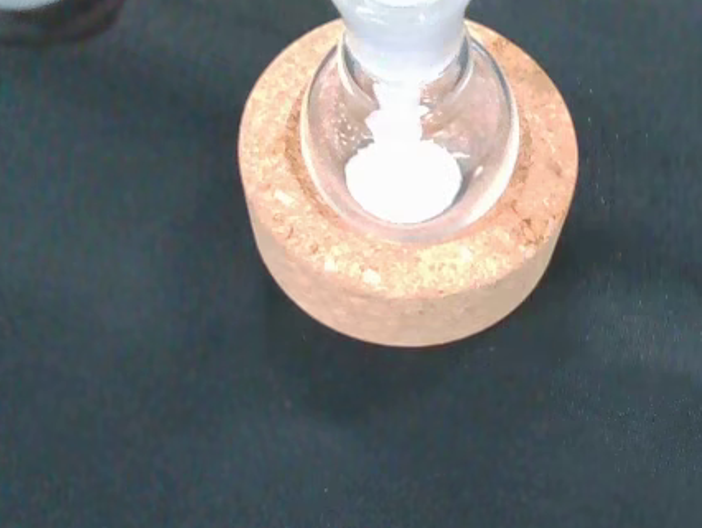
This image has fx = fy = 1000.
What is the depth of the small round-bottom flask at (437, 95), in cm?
22.5
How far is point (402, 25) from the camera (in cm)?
18.0
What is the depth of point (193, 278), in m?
0.25
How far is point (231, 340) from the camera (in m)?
0.24
